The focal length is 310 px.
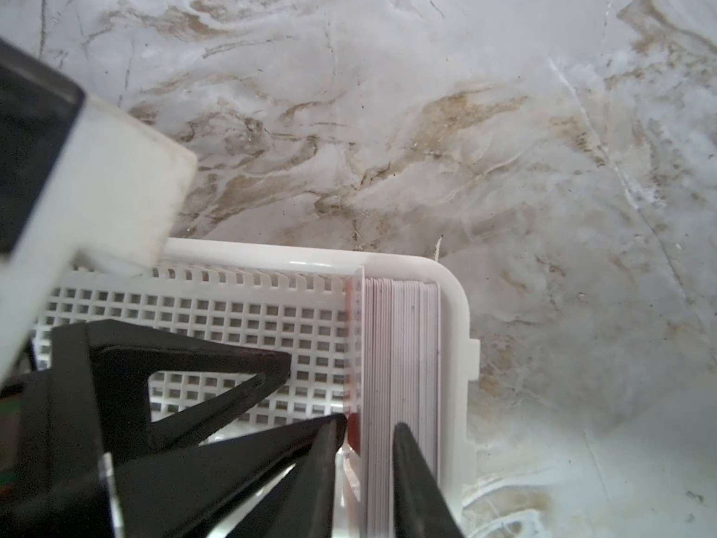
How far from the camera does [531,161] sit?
0.534 feet

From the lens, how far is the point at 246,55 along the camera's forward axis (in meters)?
0.183

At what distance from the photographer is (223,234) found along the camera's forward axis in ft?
0.572

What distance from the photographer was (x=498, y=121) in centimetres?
16.6

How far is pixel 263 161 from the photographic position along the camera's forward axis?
0.579 ft

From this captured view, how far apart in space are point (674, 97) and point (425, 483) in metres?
0.217

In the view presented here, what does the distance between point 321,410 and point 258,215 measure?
0.338ft

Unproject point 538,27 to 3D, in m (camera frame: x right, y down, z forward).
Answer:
(0.100, -0.125, 0.168)

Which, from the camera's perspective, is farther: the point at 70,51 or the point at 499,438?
the point at 70,51

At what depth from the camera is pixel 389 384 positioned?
0.105 meters

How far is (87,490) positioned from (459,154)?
0.591ft

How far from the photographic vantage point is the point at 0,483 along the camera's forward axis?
67 millimetres

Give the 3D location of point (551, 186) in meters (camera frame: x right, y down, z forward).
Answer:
(0.101, -0.041, 0.161)

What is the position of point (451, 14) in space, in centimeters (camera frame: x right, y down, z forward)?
(5.3, -13.5, 17.4)

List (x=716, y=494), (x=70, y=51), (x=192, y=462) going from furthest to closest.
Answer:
1. (x=70, y=51)
2. (x=716, y=494)
3. (x=192, y=462)

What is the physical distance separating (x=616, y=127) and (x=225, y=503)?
0.735ft

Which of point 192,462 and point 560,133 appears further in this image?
point 560,133

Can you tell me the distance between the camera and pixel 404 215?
0.167m

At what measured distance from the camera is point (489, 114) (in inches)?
6.57

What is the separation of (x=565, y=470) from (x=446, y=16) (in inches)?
9.10

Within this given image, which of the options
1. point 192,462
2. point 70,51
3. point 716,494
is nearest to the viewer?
point 192,462

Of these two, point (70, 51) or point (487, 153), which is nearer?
point (487, 153)

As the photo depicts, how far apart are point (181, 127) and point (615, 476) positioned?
284 mm
